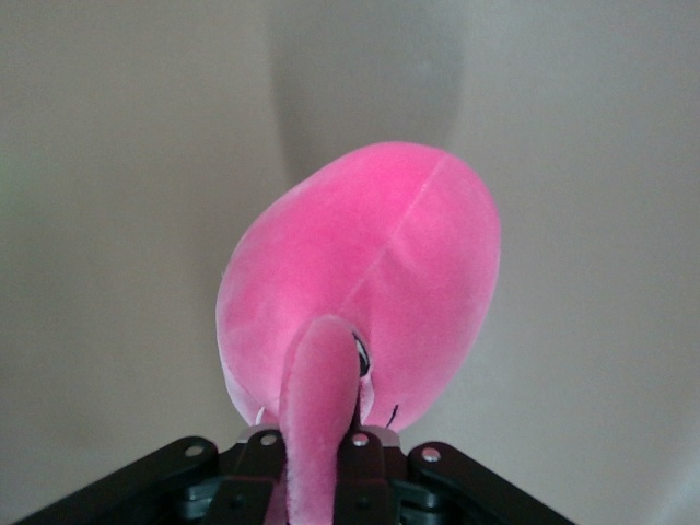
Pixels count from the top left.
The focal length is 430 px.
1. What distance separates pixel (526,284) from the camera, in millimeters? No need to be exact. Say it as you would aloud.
Three hundred ninety-eight millimetres.
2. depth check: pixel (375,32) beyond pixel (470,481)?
Yep.
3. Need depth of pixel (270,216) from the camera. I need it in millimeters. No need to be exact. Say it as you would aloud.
One hundred ninety-eight millimetres.
